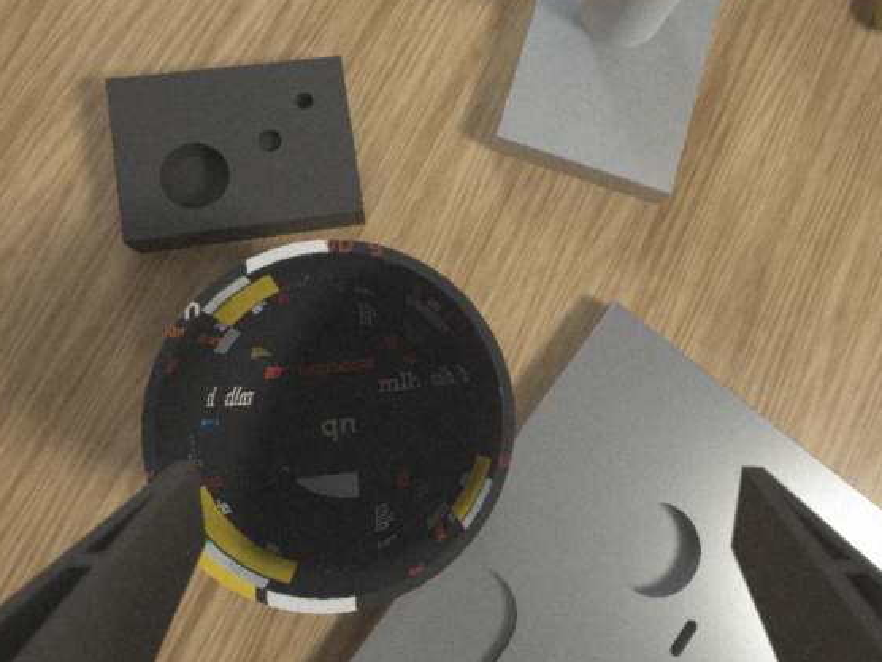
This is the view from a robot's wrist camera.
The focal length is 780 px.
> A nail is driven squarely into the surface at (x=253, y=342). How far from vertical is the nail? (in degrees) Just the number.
75
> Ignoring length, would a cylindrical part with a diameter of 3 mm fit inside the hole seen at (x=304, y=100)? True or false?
true
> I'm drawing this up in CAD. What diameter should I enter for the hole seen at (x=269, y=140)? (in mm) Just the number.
8
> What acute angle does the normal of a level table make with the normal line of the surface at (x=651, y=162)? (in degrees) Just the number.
0
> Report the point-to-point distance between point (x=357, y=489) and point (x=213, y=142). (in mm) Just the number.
123
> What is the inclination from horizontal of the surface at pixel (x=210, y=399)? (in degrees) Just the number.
79
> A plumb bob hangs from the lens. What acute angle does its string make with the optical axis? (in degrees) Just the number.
7
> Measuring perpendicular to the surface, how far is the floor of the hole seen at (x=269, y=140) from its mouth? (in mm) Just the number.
5
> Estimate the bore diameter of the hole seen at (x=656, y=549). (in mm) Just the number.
31
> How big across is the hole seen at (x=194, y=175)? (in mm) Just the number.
22
